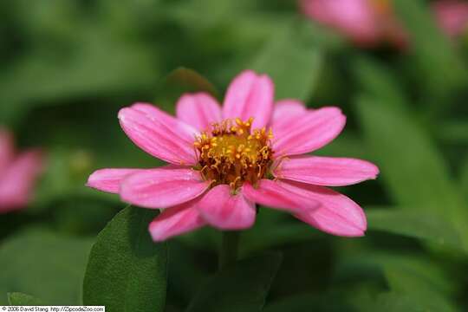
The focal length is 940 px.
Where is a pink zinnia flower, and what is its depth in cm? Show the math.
Pixel: (238, 161)
Edge pixels: (95, 172), (376, 169)
Size in pixels = √((376 − 95)² + (172 − 169)²) = 281 px
True size ≈ 4.8 cm
Distance from the camera = focal length × true size / size in pixels = 940 × 4.8 / 281 = 16.1 cm
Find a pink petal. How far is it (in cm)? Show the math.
Pixel: (325, 170)
Edge pixels: (274, 169), (378, 172)
Size in pixels = √((378 − 274)² + (172 − 169)²) = 104 px
True size ≈ 1.8 cm
Distance from the camera = focal length × true size / size in pixels = 940 × 1.8 / 104 = 16.3 cm
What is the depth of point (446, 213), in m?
0.189
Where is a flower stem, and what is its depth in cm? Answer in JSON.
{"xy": [229, 248], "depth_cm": 15.7}
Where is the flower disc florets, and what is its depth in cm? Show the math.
Pixel: (234, 153)
Edge pixels: (198, 159), (270, 147)
Size in pixels = √((270 − 198)² + (159 − 147)²) = 73 px
True size ≈ 1.3 cm
Distance from the camera = focal length × true size / size in pixels = 940 × 1.3 / 73 = 16.7 cm
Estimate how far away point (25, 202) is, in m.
0.221
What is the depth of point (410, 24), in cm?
23.8
